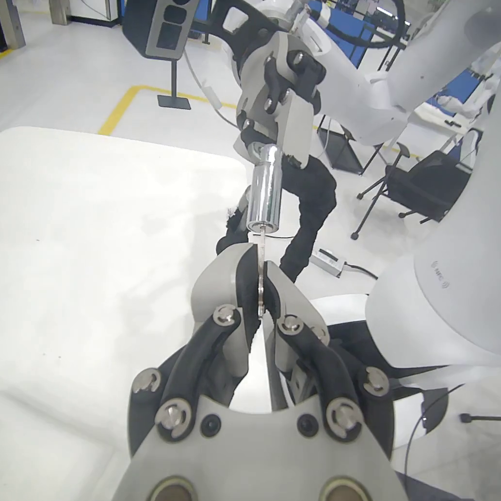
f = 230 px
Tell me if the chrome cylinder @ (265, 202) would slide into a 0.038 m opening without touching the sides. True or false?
True.
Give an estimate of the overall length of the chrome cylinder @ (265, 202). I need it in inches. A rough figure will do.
2 in.
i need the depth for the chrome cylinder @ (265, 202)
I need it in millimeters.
124 mm.
